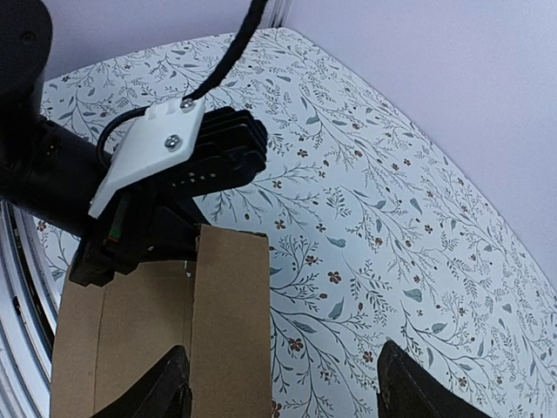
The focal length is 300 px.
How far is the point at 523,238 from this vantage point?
1.643 feet

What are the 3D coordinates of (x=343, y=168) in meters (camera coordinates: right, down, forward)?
(0.100, -0.061, 0.458)

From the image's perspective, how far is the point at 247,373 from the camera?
0.450 ft

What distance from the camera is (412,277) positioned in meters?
0.378

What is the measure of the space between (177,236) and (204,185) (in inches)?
2.32

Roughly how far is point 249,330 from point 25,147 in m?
0.156

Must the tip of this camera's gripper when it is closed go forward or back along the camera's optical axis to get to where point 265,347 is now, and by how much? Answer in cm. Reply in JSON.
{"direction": "forward", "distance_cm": 5.4}

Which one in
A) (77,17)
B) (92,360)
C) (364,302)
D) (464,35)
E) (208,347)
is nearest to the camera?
(208,347)

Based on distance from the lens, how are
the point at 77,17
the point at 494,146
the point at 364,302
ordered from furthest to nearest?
the point at 494,146 > the point at 77,17 > the point at 364,302

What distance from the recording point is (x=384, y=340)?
1.042 ft

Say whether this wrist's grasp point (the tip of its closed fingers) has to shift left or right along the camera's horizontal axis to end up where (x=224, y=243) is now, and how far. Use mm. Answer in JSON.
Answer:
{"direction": "left", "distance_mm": 35}

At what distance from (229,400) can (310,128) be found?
43.6cm

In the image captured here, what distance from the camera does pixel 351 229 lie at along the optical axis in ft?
1.298

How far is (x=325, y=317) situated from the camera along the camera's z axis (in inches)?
12.48

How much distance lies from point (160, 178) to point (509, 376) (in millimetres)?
543

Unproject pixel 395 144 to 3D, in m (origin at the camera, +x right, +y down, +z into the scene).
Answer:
(0.225, -0.122, 0.539)

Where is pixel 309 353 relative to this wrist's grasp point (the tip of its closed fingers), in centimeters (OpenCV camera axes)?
(3.0, 10.4, 19.6)

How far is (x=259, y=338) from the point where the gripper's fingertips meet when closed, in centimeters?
6.1

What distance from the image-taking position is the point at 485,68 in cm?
43.4

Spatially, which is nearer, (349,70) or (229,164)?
(229,164)

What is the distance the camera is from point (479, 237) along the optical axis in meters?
0.465

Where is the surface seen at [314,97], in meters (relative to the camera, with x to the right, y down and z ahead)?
(0.068, -0.212, 0.548)

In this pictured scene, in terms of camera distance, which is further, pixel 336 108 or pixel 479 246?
pixel 336 108

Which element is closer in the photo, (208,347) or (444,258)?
(208,347)

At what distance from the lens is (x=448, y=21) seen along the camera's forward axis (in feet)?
1.449

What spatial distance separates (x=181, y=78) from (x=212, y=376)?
19.45 inches

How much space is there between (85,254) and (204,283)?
0.221 ft
